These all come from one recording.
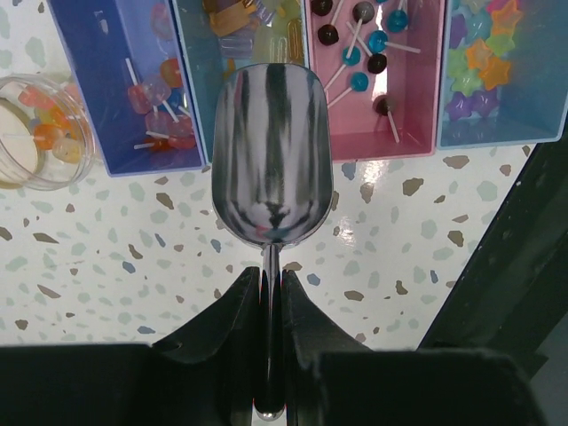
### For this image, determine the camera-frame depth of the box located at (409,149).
Approx. 22.6 cm

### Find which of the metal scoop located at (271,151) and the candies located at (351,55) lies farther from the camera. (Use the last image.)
The candies

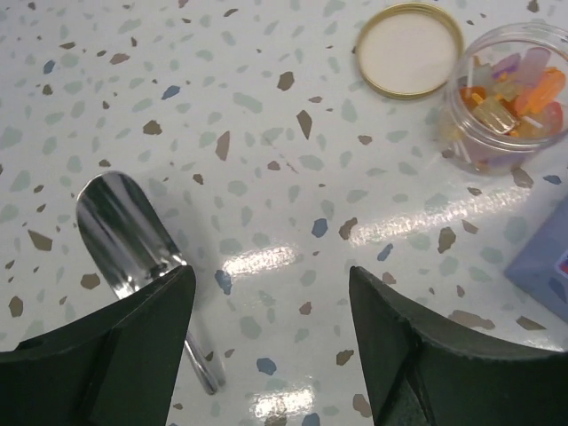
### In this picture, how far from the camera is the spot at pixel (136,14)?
Approx. 34.9 cm

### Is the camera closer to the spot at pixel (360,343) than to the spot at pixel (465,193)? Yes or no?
Yes

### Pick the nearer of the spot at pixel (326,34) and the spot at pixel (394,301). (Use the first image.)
The spot at pixel (326,34)

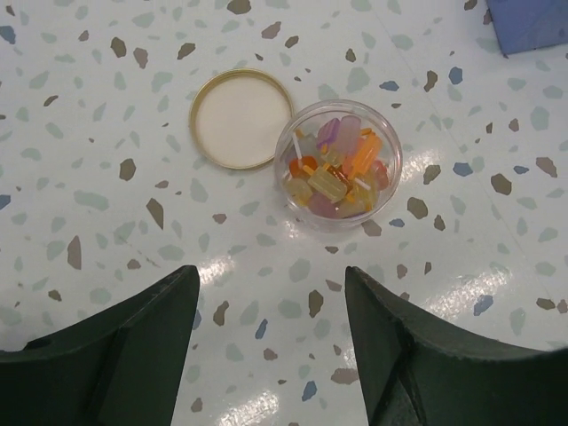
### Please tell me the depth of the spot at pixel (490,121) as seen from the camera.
Approx. 28.4 cm

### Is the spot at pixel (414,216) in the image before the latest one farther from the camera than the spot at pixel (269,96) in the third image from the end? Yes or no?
Yes

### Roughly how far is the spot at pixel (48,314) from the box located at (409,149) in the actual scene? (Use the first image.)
Approx. 44.0 cm

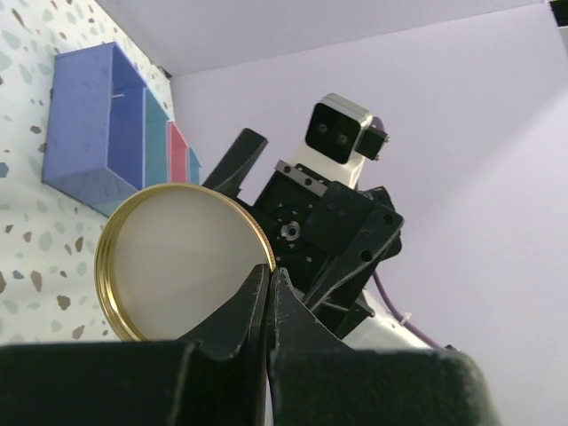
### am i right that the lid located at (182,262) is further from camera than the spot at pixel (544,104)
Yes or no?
No

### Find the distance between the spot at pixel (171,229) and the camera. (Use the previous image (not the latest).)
Approx. 27.9 cm

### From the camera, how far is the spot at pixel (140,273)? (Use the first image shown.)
Approx. 36.9 cm

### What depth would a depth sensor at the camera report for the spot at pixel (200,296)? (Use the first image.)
Approx. 37.6 cm

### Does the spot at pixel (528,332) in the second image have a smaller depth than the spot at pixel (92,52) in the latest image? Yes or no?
Yes

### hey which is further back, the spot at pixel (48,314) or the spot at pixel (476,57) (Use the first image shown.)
The spot at pixel (48,314)

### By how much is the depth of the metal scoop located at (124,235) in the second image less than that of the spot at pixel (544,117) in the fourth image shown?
52.4 cm

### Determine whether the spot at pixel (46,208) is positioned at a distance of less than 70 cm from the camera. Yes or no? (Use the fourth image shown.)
Yes

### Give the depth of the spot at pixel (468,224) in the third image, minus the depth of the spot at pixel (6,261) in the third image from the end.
-4.7 cm

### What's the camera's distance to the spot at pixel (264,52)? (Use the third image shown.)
Approx. 29.8 cm

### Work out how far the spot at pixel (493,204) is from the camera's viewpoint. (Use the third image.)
Approx. 27.4 cm

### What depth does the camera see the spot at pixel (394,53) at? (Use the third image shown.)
Approx. 29.4 cm

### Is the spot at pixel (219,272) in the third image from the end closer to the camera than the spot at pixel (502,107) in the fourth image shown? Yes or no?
Yes

